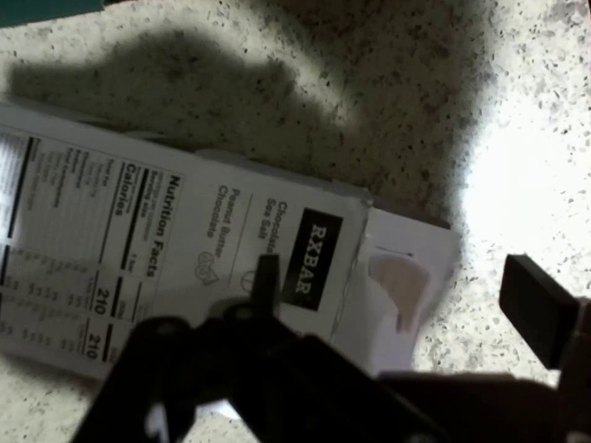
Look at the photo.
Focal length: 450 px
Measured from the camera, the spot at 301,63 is 25.6 centimetres away.
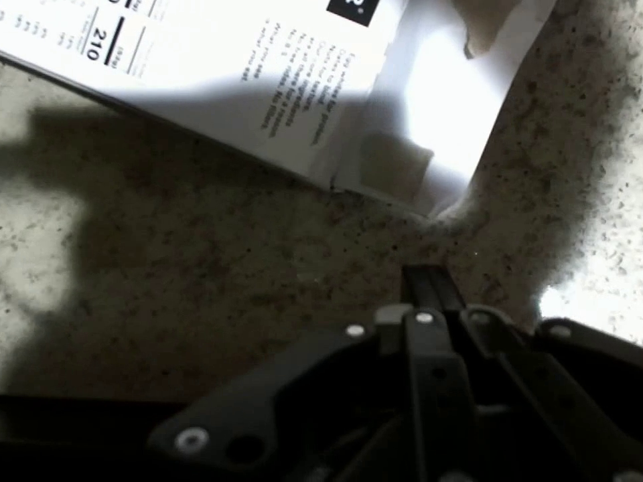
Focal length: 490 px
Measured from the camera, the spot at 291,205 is 25.6 centimetres away.
